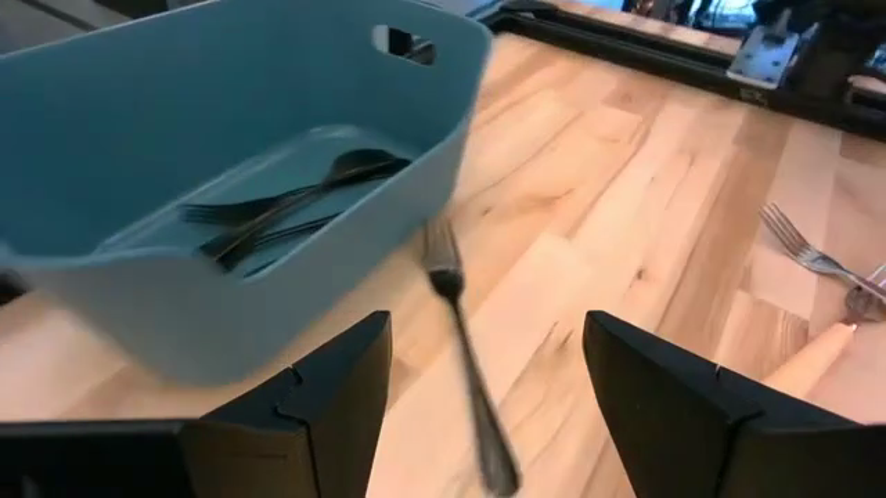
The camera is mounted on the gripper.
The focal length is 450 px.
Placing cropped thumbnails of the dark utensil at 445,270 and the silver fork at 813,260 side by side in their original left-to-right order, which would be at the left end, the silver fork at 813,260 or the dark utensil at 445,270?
the dark utensil
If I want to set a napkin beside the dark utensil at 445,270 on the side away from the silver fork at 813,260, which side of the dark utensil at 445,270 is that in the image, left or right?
left
